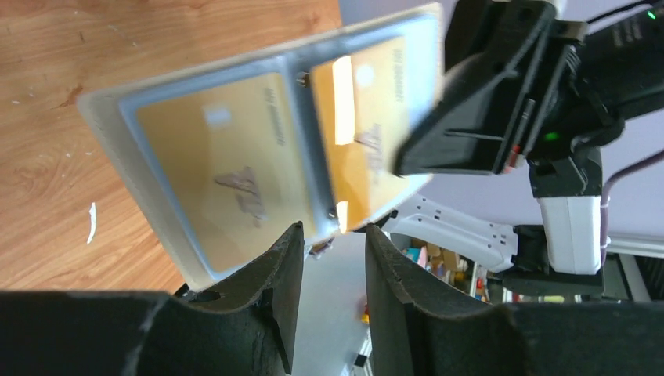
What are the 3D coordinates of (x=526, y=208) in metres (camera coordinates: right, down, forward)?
(0.415, 0.038, 0.741)

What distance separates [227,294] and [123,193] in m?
0.277

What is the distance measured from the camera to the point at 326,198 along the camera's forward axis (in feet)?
0.540

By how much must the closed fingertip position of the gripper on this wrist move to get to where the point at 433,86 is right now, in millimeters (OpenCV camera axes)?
(51, -72, 28)

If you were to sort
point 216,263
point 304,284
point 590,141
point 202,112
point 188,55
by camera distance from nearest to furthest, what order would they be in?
point 202,112 → point 216,263 → point 590,141 → point 188,55 → point 304,284

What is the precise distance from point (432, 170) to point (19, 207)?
27.9cm

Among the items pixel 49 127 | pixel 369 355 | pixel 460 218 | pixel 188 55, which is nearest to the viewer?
pixel 49 127

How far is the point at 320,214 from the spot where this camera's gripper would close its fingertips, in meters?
0.020

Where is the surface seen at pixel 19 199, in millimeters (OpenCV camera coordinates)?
(-221, 5, 232)

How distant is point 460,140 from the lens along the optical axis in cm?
20.2

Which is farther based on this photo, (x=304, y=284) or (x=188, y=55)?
(x=304, y=284)

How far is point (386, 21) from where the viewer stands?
0.471ft

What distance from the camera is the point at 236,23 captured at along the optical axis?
40.1 centimetres

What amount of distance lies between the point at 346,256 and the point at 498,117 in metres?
0.557

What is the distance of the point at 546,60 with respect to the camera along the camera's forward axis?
0.662ft

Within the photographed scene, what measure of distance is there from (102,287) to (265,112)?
0.255m

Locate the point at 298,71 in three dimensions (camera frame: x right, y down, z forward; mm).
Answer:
(-15, -47, 132)

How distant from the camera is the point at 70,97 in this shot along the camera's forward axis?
0.254 metres

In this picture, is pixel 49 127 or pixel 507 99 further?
pixel 49 127

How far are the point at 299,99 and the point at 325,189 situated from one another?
0.045 meters

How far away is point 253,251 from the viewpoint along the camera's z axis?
155 mm

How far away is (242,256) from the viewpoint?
154 millimetres

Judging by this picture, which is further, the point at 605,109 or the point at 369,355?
the point at 369,355

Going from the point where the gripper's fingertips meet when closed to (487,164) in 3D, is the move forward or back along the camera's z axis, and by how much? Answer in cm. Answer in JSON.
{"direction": "forward", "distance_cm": 6.6}

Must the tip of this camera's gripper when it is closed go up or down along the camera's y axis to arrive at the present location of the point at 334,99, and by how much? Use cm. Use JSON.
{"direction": "up", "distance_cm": 5.5}

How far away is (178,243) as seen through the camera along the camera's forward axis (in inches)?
5.42

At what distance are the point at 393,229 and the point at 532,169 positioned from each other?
0.219 metres
